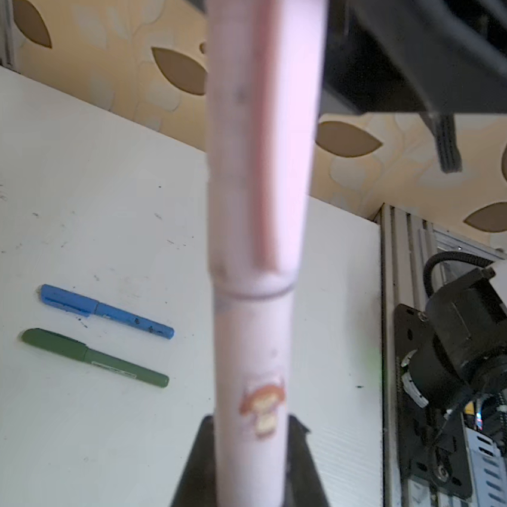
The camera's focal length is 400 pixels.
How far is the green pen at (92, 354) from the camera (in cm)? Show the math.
Physical size: about 13.8 cm
Edge pixels: (23, 332), (168, 379)
Size in pixels = sqrt((168 - 23)^2 + (379 - 332)^2) = 152 px
Depth = focal length * physical size / size in pixels = 400 * 13.8 / 152 = 36.3 cm
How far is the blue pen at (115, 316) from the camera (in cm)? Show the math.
Physical size: about 13.8 cm
Edge pixels: (39, 291), (172, 336)
Size in pixels = sqrt((172 - 39)^2 + (336 - 291)^2) = 140 px
Depth = focal length * physical size / size in pixels = 400 * 13.8 / 140 = 39.4 cm
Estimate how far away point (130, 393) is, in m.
0.364
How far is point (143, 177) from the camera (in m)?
0.571
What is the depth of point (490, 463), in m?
0.411
